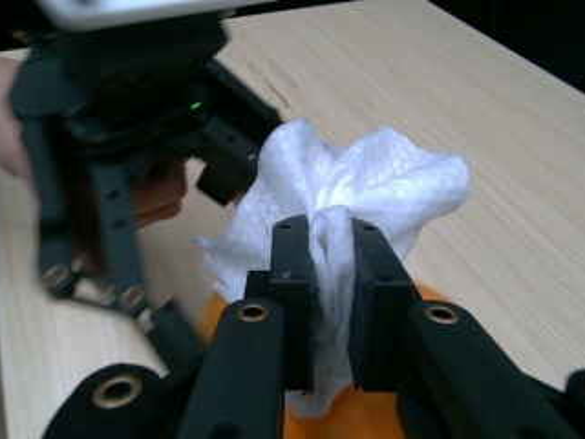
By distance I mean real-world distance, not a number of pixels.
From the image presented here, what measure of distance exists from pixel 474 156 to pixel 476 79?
152 millimetres

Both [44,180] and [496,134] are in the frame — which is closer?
[44,180]

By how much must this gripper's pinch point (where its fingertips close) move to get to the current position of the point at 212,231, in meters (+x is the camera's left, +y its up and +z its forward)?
(0.063, -0.002, 0.169)

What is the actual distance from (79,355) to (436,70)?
460mm

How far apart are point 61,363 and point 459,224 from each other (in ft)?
0.933

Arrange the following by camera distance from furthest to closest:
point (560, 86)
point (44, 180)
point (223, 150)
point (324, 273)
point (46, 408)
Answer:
point (560, 86) → point (46, 408) → point (223, 150) → point (44, 180) → point (324, 273)

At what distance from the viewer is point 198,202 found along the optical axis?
11.76 inches

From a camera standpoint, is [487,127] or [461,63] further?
[461,63]

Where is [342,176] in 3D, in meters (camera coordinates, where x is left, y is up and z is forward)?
(-0.013, 0.011, 0.107)

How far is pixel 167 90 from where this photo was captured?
14.2 centimetres

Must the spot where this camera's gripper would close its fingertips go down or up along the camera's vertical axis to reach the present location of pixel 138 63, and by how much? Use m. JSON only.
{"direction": "up", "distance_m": 0.054}

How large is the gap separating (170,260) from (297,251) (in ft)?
0.651

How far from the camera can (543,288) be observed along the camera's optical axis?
0.280 m

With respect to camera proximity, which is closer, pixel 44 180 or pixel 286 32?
pixel 44 180

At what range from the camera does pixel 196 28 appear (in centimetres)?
12.6

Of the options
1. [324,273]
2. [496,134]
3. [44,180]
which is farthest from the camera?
[496,134]

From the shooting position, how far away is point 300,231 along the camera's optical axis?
0.299ft

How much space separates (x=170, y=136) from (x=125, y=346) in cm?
13.6

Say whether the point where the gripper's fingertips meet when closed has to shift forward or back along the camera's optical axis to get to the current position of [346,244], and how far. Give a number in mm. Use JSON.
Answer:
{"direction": "back", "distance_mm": 24}

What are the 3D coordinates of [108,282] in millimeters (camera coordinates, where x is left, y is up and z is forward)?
(58, -20, 124)

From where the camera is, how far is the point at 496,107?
433mm

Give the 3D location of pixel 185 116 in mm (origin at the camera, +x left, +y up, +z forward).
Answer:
(40, 38, 146)

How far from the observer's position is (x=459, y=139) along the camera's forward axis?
386mm

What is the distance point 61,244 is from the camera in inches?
4.58

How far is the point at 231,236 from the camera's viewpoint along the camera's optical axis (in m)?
0.112

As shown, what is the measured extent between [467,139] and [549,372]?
0.224 meters

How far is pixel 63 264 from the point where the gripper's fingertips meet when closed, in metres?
0.074
